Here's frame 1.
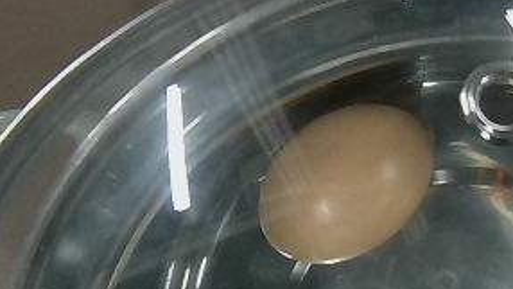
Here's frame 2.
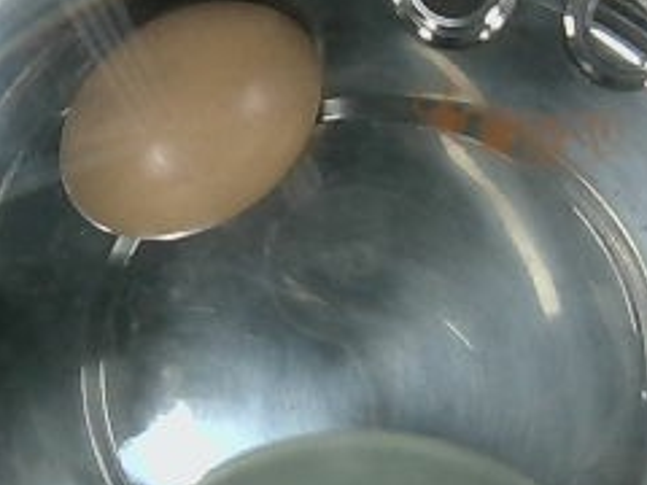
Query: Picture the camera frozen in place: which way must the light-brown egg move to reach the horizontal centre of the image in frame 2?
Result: Right
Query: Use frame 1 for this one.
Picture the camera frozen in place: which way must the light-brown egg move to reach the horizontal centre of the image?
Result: Left
